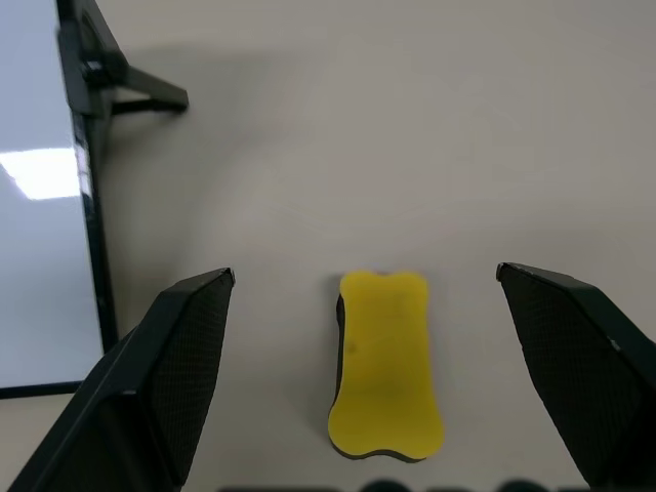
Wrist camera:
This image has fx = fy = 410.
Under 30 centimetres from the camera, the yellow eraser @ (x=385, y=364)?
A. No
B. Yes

B

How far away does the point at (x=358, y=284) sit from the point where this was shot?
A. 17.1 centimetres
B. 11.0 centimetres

A

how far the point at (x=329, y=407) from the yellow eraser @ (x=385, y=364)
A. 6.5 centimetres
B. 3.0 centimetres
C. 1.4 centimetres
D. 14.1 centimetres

B

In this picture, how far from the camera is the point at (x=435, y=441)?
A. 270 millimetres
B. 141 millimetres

B

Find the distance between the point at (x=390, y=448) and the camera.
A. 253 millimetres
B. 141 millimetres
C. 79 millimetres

B

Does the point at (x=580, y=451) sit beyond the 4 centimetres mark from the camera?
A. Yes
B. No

A

